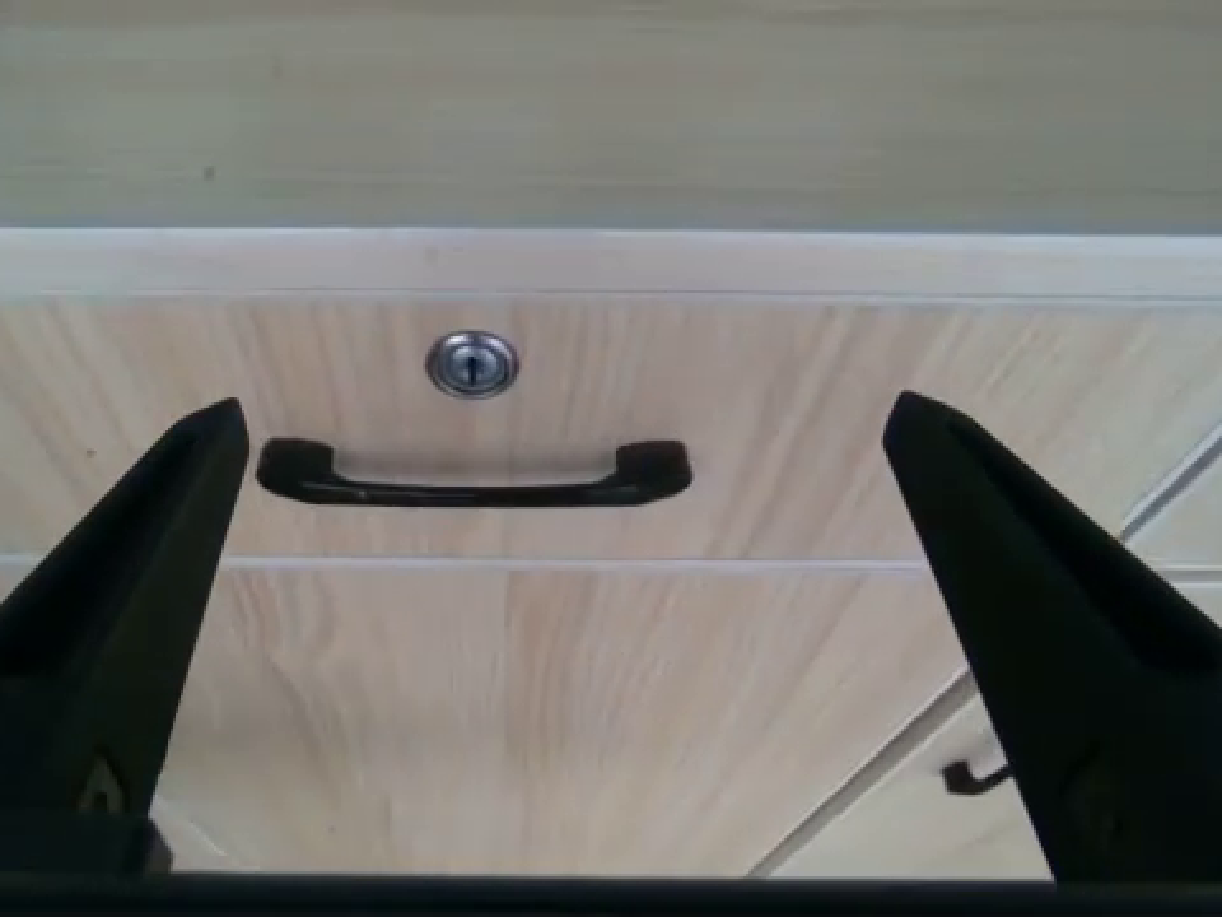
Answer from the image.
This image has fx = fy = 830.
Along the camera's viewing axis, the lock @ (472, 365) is 9.0 inches out.
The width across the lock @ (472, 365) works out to 1.0 inches.
